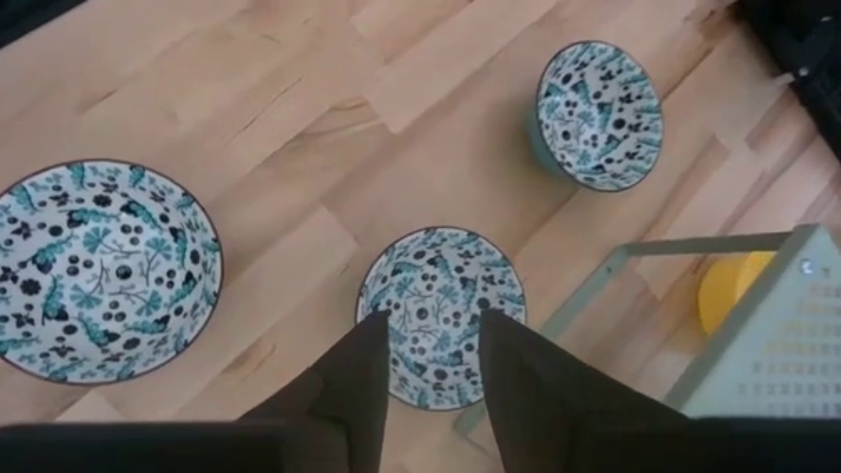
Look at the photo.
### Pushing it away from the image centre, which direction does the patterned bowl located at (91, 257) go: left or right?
left

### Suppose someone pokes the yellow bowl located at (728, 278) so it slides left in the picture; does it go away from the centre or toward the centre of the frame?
toward the centre

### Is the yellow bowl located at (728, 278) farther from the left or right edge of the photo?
left

